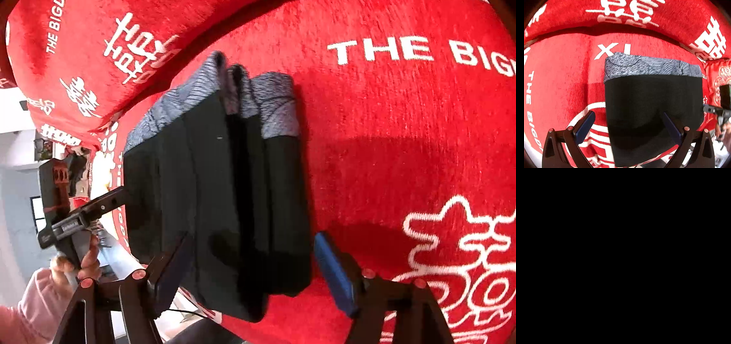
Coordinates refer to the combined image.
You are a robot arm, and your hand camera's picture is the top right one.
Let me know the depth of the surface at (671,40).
Roughly 25.5 cm.
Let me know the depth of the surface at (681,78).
Roughly 13.2 cm.
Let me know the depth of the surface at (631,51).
Roughly 20.0 cm.
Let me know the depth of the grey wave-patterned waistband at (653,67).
Roughly 11.6 cm.
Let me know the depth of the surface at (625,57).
Roughly 11.1 cm.
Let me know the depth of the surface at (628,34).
Roughly 21.0 cm.
